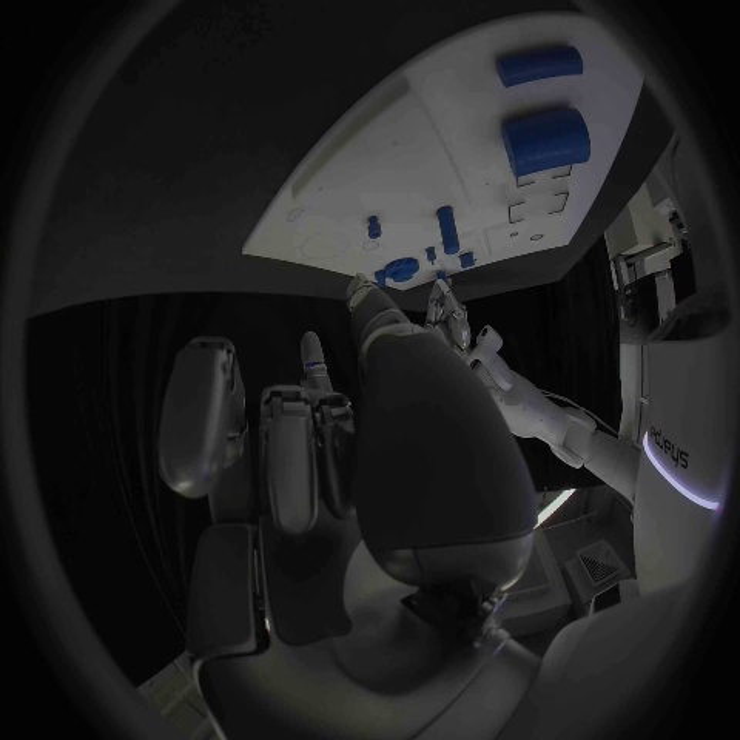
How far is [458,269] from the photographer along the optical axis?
38.3 centimetres

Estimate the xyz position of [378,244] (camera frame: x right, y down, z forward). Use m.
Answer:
(0.018, -0.131, 0.252)

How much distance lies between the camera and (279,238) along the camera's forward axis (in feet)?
0.645

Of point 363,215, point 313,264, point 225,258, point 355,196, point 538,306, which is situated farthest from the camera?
point 538,306

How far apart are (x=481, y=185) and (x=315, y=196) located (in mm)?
158

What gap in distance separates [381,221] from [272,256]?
0.139m

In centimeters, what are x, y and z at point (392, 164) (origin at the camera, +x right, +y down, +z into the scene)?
(1.9, -11.4, 11.6)

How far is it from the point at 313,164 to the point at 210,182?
0.271 ft

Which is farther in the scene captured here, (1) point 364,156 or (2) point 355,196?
(2) point 355,196

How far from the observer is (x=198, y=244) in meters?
0.164

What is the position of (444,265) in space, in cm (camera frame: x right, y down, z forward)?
(15.2, -15.8, 35.9)

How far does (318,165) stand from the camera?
11.3 cm

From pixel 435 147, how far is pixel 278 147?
10.7cm

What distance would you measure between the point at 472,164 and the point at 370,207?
9.5 centimetres

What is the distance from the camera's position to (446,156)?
0.364 feet

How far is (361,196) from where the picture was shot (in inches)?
5.73

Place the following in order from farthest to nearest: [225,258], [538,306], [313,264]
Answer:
[538,306] → [313,264] → [225,258]

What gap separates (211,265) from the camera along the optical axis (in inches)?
8.23

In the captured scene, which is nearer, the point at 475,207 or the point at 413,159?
the point at 413,159

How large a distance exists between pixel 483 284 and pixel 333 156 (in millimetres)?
570

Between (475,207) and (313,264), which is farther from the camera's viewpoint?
(313,264)

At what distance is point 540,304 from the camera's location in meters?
1.110

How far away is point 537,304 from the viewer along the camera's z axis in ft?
3.613
